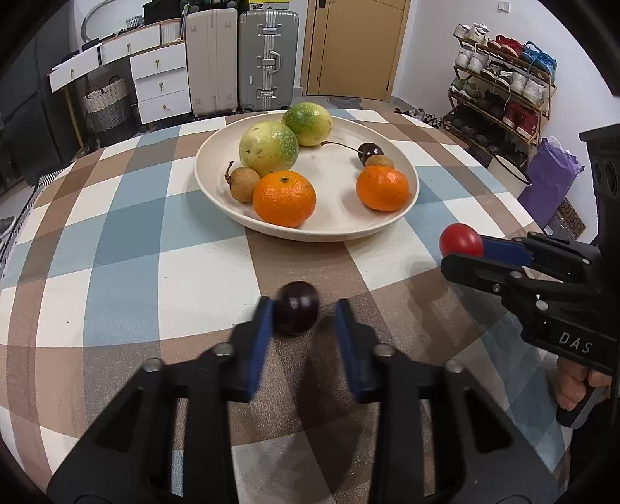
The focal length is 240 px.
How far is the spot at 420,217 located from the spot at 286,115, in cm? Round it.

That's roughly 19 cm.

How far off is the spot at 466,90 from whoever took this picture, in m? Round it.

Approximately 1.17 m.

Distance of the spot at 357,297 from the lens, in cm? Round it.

16 cm, roughly.

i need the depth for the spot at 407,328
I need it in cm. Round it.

15 cm, roughly.

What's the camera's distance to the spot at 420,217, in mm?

It's 226 mm away.

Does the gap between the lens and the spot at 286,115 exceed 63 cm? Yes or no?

no

